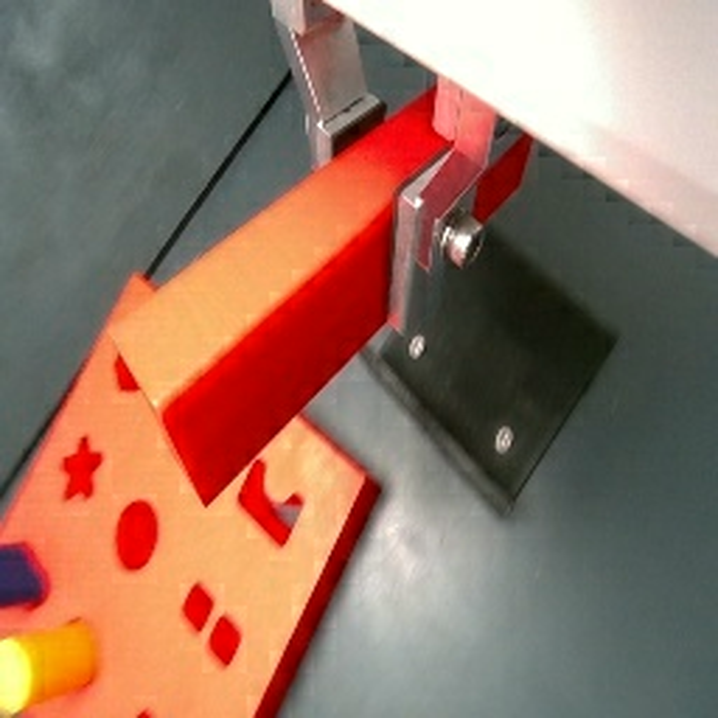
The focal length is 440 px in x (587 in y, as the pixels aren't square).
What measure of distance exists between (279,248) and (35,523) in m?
0.326

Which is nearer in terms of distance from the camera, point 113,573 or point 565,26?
point 565,26

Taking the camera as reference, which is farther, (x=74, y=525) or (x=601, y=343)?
(x=74, y=525)

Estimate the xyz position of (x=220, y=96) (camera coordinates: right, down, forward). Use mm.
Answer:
(-116, -177, 389)

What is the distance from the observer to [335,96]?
13.6 cm

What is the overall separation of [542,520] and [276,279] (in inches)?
9.30

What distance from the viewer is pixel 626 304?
0.289 meters

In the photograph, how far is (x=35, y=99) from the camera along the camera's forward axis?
1.132 feet

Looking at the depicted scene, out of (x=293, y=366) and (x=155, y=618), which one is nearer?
(x=293, y=366)

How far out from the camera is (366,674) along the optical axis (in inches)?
11.34

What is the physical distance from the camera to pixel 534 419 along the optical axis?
0.284 metres

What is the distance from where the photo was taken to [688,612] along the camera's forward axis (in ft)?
0.810

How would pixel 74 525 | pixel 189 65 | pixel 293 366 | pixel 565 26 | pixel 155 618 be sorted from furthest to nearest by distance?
pixel 189 65 → pixel 74 525 → pixel 155 618 → pixel 293 366 → pixel 565 26

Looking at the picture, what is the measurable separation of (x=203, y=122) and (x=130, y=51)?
0.219ft

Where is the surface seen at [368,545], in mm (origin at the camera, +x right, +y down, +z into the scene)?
(13, 95, 304)

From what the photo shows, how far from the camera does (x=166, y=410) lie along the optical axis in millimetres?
94

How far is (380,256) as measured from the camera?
0.130 metres

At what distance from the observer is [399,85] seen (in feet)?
1.228

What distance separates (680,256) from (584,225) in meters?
0.059

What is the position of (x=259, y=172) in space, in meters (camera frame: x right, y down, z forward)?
(-0.083, -0.129, 0.398)

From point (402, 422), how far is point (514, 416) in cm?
7.6

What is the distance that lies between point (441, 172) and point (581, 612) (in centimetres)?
23.5

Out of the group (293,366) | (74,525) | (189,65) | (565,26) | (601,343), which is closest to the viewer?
(565,26)
